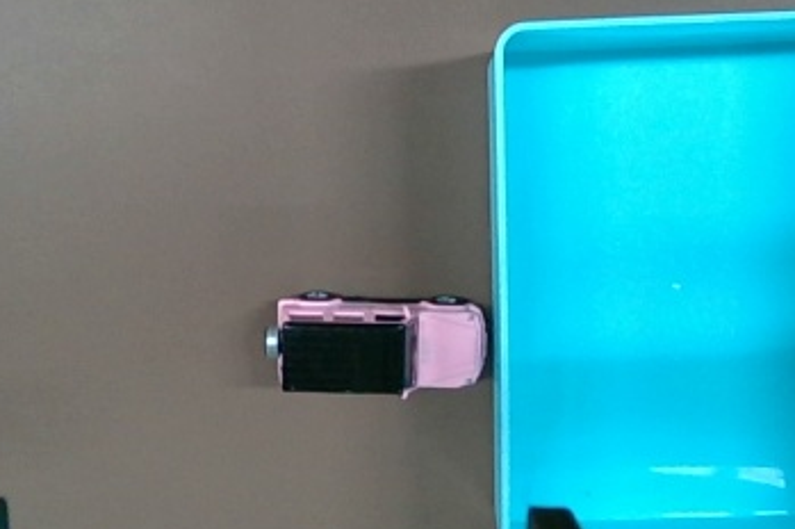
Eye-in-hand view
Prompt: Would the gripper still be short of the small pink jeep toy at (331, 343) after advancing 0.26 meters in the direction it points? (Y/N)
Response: Y.

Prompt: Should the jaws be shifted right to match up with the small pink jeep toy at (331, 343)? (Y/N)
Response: Y.

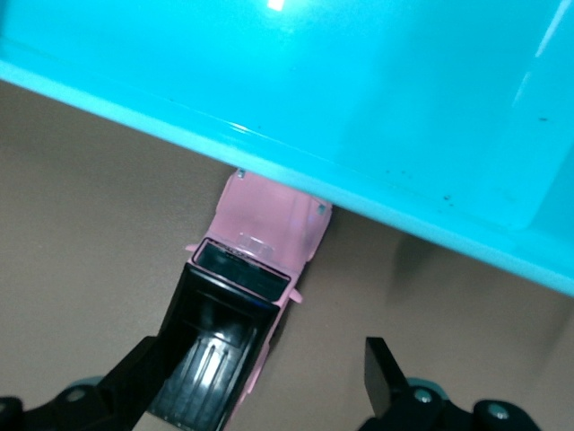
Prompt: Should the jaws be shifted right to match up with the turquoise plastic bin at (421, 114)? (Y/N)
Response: Y.

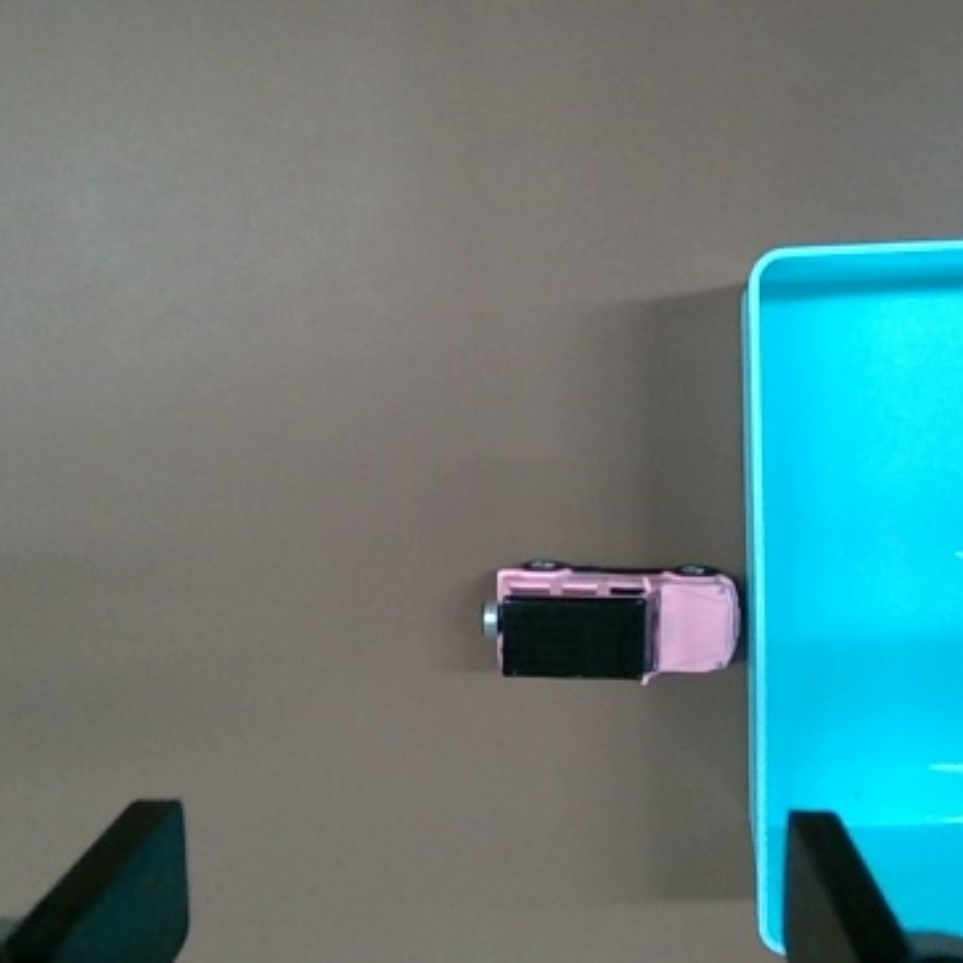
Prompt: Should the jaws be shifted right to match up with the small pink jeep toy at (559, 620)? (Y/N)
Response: Y.

